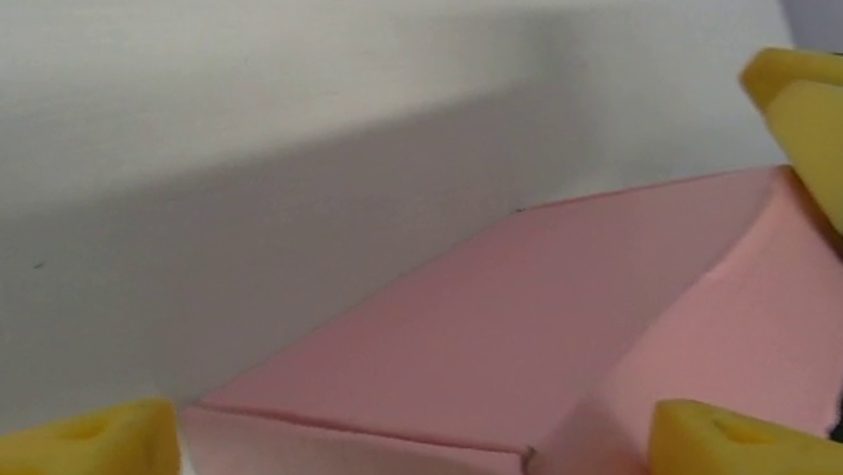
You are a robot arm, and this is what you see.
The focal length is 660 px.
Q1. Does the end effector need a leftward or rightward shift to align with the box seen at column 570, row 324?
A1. Right.

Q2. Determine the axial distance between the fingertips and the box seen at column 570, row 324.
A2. Approximately 28 mm.

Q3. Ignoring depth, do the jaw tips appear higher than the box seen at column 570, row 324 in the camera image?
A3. No.

